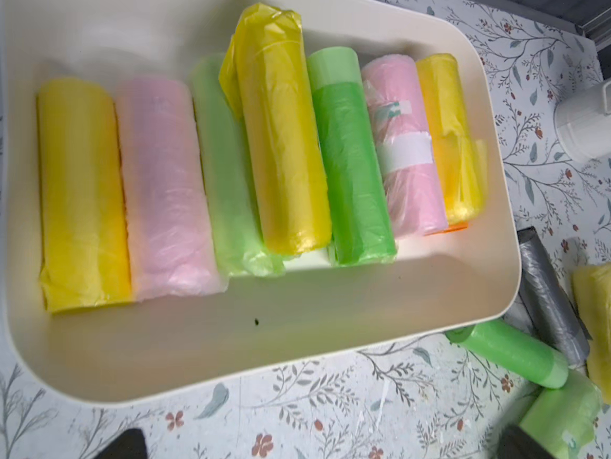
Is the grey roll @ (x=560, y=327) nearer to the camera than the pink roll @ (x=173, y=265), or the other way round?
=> the pink roll
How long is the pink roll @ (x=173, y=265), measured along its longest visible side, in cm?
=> 13.4 cm
